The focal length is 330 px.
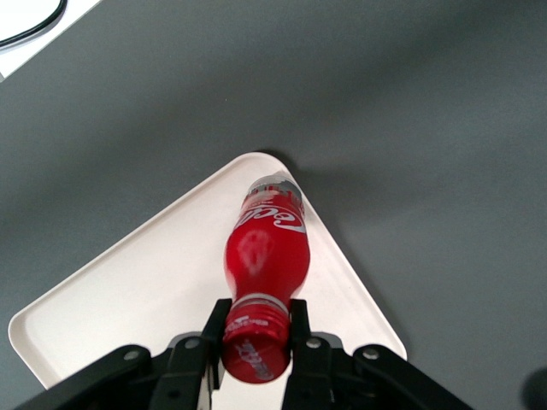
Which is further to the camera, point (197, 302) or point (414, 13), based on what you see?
point (197, 302)

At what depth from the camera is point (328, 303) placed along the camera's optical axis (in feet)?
1.05

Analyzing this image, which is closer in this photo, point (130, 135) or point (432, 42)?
point (432, 42)

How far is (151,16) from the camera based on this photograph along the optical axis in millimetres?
289

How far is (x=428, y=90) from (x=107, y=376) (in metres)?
0.29

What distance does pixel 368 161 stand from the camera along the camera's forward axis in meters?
0.29

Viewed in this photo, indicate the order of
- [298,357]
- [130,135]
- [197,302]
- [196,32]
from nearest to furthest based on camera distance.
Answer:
[298,357], [196,32], [130,135], [197,302]

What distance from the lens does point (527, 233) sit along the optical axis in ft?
0.94

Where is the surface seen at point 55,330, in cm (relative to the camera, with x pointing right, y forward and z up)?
(-25.1, 36.9, -14.3)

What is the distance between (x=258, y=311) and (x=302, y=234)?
7.2 cm

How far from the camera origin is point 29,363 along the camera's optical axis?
37.8 centimetres

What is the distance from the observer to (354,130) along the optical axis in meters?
0.29

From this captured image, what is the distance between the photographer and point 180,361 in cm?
9.9

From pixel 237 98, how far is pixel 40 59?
19.3 centimetres

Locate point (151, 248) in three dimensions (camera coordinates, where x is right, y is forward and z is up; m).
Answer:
(-0.128, 0.334, -0.044)

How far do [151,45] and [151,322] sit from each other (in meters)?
0.28

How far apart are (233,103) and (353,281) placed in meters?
0.20

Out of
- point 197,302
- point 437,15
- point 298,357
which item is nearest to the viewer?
point 298,357

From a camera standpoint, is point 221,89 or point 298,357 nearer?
point 298,357

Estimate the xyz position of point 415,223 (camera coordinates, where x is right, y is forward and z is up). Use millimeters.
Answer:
(125, 297, -16)

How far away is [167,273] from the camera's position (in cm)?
33.7

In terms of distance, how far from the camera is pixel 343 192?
0.30 m

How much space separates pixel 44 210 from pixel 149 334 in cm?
17.1
